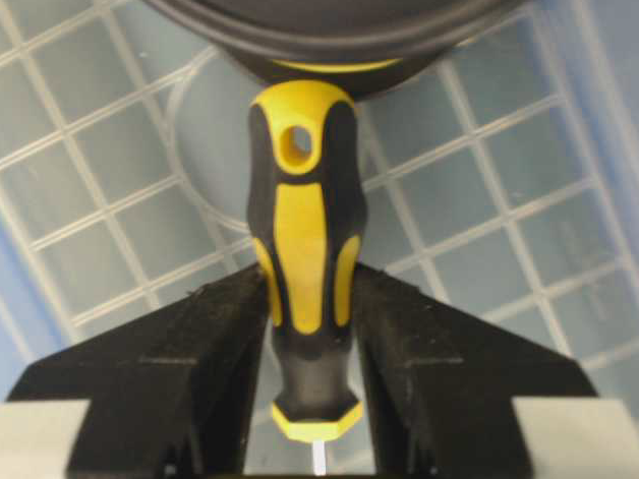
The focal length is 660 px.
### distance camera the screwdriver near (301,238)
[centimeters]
12.8

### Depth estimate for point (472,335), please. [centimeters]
10.0

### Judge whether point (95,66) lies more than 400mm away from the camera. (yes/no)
no

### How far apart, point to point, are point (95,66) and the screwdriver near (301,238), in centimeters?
9.6

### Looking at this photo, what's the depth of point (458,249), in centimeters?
18.9

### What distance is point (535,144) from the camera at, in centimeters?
18.1

